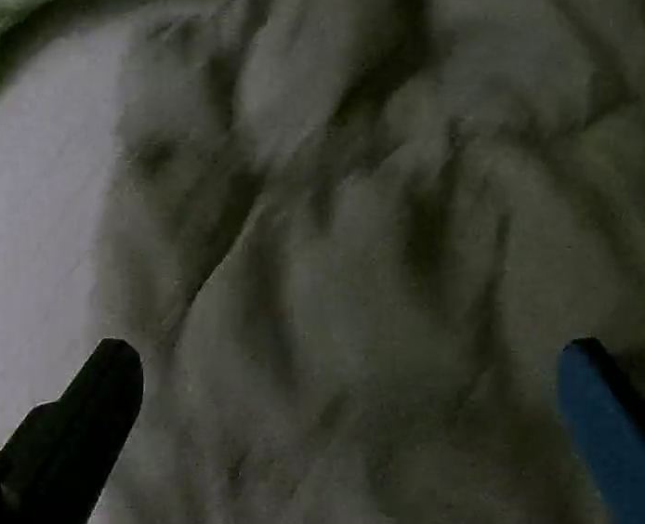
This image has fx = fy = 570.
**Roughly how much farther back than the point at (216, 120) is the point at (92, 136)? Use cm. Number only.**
12.1

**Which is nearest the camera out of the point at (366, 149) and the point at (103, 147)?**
point at (366, 149)

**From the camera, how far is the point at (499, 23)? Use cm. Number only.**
17.2

